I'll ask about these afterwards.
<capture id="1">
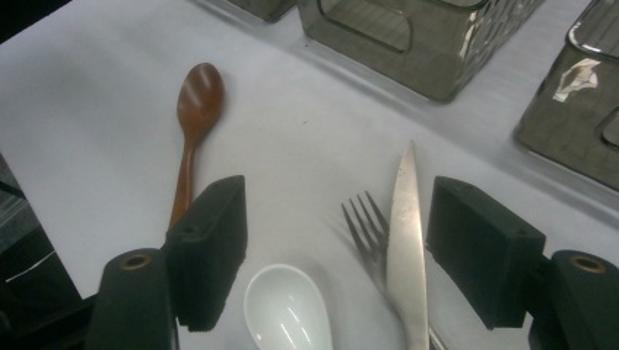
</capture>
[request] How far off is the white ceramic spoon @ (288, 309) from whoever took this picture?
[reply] 168 mm
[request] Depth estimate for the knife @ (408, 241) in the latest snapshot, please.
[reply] 177 mm
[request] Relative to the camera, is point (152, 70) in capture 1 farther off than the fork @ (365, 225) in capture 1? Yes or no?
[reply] yes
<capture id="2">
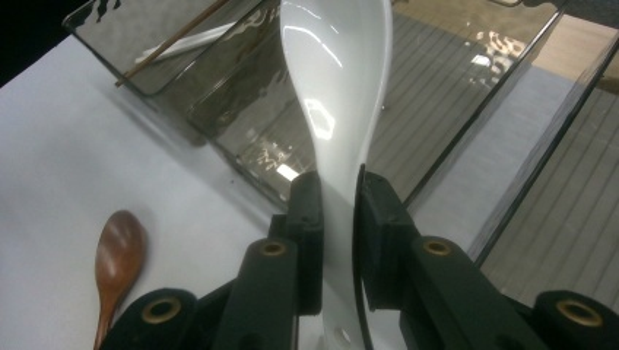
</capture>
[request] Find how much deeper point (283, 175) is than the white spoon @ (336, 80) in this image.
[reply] 177 mm
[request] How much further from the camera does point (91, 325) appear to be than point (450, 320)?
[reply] 190 mm
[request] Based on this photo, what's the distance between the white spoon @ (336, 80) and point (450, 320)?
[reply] 67 mm
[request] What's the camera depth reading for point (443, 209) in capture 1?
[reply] 90 mm
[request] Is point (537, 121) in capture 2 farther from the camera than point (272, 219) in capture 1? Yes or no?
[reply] yes
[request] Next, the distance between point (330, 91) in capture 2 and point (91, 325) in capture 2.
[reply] 268 mm
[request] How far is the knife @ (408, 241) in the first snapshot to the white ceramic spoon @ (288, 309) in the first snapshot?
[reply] 75 mm
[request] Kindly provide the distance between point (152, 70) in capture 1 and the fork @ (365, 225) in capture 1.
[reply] 259 mm
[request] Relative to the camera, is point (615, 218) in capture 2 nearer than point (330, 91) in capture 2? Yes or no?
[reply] no
